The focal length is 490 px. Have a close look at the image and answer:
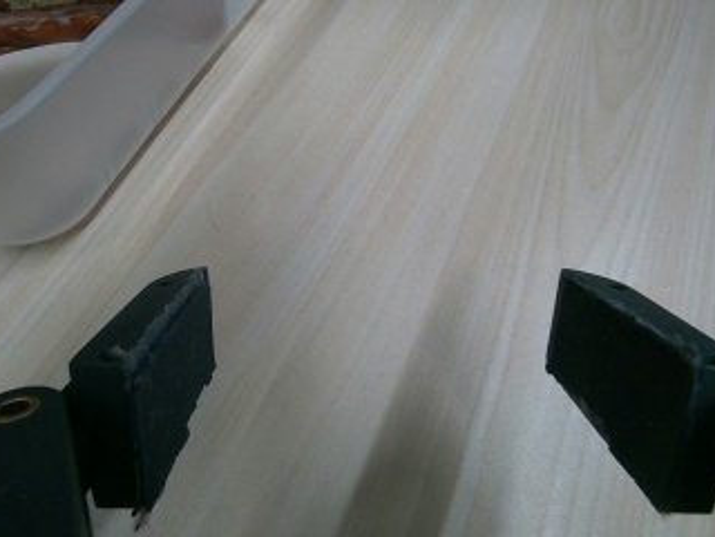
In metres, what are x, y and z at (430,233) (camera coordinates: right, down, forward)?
(0.023, -0.011, 0.157)

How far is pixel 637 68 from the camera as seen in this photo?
0.208 metres

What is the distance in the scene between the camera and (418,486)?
12.1cm

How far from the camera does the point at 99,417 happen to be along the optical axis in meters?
0.058

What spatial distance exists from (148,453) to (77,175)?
0.096m

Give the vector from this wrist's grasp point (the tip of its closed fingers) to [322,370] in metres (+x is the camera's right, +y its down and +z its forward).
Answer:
(-0.015, 0.020, 0.019)

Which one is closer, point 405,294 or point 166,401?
point 166,401

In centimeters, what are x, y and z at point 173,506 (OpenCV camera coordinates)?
(-4.4, 5.7, 11.3)

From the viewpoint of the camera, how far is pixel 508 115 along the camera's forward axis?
0.613 feet

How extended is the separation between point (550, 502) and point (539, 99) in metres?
0.145

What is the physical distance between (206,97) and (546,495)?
0.166 m

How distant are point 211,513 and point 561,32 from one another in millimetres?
227

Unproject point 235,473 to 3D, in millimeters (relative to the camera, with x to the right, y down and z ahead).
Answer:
(-30, 50, 118)

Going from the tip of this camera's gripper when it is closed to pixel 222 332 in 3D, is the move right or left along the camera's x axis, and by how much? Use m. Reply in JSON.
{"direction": "left", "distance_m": 0.043}

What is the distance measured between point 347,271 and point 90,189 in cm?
7.8

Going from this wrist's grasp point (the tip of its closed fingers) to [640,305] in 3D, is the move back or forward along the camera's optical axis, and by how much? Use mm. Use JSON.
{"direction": "back", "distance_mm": 35}

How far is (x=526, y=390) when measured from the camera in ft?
0.447

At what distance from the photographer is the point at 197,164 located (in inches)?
6.33

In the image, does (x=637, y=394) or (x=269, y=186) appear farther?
(x=269, y=186)

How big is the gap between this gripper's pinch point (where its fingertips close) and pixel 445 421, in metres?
0.041

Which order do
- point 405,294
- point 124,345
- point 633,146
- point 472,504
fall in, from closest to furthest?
point 124,345 < point 472,504 < point 405,294 < point 633,146

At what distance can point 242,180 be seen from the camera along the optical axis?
6.29 inches

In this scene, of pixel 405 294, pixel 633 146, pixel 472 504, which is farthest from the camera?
pixel 633 146

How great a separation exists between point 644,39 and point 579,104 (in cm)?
6.0

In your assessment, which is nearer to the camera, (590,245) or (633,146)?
(590,245)

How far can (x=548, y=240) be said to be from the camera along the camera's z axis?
0.161 metres

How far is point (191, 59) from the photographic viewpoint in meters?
0.161
